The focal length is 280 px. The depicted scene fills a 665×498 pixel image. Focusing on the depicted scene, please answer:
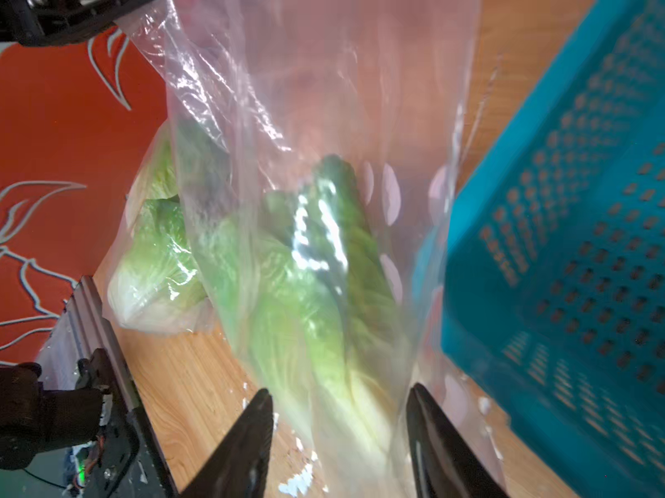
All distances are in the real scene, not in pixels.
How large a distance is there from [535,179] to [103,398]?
21.37 inches

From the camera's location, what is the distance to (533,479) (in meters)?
0.164

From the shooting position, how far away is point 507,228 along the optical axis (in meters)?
0.148

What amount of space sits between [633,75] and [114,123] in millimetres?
714

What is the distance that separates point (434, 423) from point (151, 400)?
0.415 meters

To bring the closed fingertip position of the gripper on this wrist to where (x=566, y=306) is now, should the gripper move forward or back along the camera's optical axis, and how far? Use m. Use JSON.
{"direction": "forward", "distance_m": 0.080}

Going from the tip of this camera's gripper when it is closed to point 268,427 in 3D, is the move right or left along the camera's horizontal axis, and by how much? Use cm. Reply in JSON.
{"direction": "left", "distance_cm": 2.2}

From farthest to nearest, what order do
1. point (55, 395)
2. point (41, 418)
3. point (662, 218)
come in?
point (55, 395) → point (41, 418) → point (662, 218)

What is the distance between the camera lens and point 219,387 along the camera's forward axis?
1.036ft

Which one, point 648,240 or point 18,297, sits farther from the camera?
point 18,297

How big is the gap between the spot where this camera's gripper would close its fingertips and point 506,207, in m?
0.115

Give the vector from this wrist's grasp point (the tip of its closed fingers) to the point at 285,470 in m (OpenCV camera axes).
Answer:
(-0.044, 0.131, 0.153)

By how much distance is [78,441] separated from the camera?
375 millimetres

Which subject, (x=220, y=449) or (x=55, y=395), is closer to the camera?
(x=220, y=449)

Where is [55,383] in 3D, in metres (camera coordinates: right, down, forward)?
(-0.490, 0.223, 0.517)

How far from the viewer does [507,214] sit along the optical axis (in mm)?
141

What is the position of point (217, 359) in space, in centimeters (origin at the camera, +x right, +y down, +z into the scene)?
(-13.2, 11.8, 33.0)

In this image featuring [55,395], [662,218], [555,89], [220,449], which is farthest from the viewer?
[55,395]

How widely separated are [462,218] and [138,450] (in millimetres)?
448

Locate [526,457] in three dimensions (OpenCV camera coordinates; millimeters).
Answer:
(119, 119, 169)

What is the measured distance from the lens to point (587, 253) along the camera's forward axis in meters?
0.178

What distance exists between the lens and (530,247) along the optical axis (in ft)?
0.586

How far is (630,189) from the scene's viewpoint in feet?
0.576

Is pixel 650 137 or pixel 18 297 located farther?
pixel 18 297

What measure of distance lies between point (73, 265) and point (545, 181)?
77.0 cm

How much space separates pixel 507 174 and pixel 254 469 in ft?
0.458

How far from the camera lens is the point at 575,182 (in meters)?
0.171
